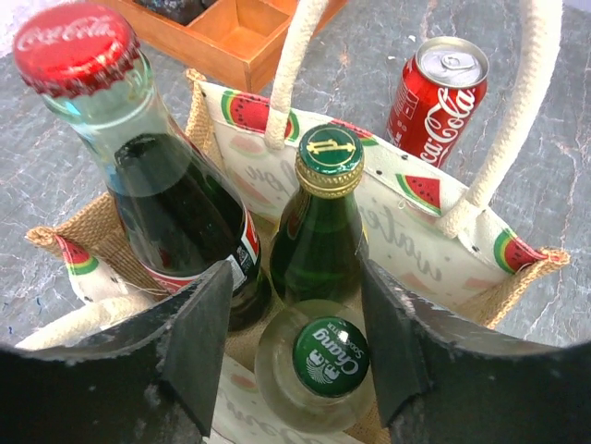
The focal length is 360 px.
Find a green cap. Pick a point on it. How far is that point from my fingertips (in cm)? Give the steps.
Where the fingertips would meet: pixel (295, 268), depth ≈ 14.9 cm
Green cap: pixel (331, 351), depth ≈ 12.4 cm
Ahead = object depth - fingertip depth = 12.4 - 14.9 = -2.5 cm
Right of the fingertips ≈ 1.3 cm
Down from the fingertips ≈ 2.5 cm
Distance = √(ahead² + right² + down²) = √((-2.5)² + 1.3² + 2.5²) = 3.8 cm
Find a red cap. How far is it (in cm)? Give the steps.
Location: (75, 48)
Opposite edges: (18, 69), (133, 30)
Size in the image = √((133 - 18)² + (69 - 30)²) = 121 px
True size ≈ 2.6 cm
Distance from the camera = focal length · true size / size in the image = 360 · 2.6 / 121 = 7.7 cm
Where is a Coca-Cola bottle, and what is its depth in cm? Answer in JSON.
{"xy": [186, 219], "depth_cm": 13.8}
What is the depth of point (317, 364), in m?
0.123
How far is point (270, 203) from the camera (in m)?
0.283
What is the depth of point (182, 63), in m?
0.424
